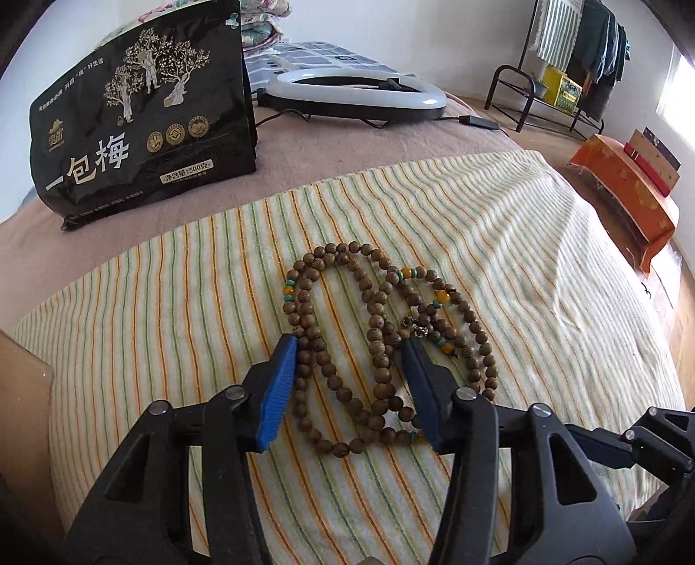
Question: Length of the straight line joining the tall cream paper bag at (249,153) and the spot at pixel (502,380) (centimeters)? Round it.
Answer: I can't tell, because I don't see any tall cream paper bag.

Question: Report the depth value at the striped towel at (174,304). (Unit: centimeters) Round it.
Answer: around 12 centimeters

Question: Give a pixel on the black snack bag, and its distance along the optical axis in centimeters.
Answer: (143,117), 13 centimeters

